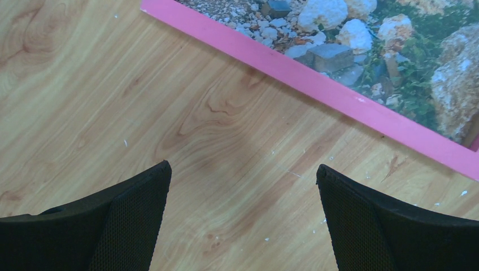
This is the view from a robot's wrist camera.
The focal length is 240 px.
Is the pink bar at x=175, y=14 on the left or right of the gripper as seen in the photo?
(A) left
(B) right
(A)
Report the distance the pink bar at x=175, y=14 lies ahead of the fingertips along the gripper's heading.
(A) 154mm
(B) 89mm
(A)
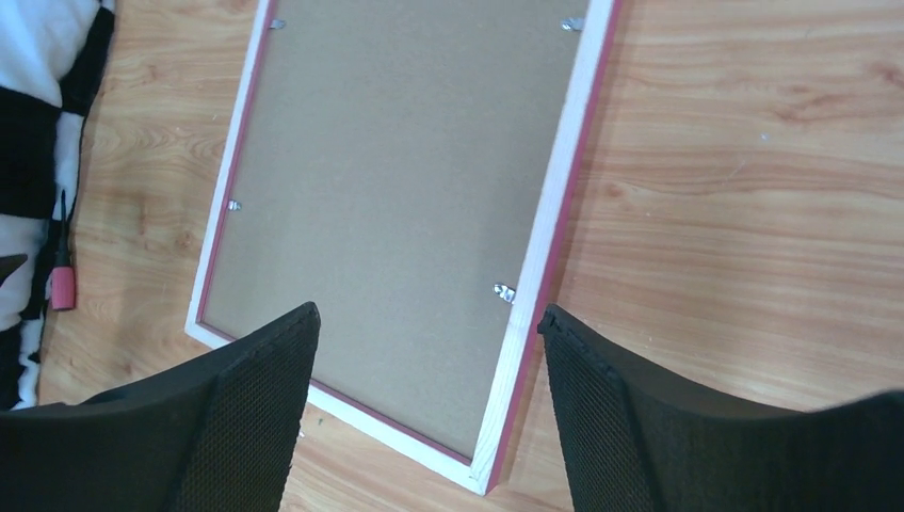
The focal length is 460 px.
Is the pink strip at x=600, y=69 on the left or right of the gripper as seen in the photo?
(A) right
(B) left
(A)
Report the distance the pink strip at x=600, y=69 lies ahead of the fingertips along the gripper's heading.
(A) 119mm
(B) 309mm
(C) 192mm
(C)
